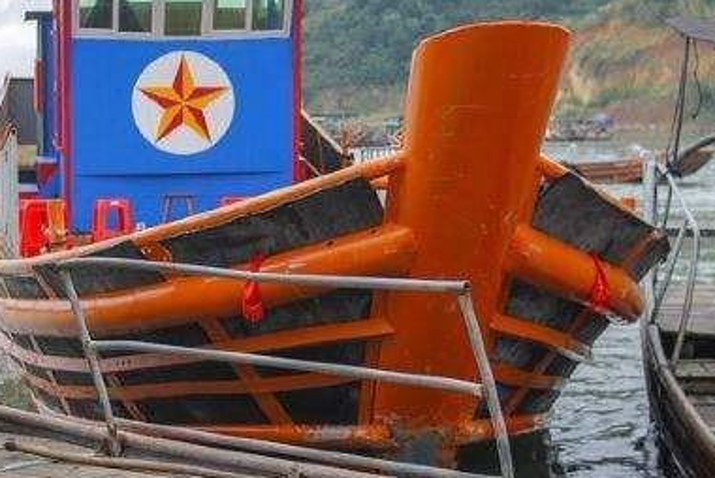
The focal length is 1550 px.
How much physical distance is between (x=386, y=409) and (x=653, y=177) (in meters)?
5.19

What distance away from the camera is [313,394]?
33.9 feet

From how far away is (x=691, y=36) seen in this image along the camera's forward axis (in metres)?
13.1

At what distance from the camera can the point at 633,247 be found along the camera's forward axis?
36.1 ft

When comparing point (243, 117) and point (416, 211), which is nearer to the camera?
point (416, 211)

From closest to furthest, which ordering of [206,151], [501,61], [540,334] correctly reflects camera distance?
[501,61]
[540,334]
[206,151]

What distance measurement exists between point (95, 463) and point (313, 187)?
257cm

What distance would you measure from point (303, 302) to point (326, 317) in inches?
7.2

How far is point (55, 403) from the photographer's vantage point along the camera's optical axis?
1221 cm

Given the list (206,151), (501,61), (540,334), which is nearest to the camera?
(501,61)

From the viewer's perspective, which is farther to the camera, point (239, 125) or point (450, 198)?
point (239, 125)

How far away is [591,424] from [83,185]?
20.0 ft

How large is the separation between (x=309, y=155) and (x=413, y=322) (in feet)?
20.2

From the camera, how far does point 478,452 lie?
37.6 feet

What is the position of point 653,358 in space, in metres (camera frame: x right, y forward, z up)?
(2.41, 12.75, -0.97)

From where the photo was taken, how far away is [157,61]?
12.8 m

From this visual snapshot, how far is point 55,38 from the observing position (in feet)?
43.0

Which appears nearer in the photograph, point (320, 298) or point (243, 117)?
point (320, 298)

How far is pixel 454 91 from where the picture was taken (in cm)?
919

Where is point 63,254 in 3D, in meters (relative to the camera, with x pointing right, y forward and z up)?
(-1.99, 10.45, -0.11)

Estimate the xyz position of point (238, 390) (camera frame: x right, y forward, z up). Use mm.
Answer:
(-799, 10391, -1012)

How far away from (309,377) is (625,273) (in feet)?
8.05

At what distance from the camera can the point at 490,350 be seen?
10.5 metres
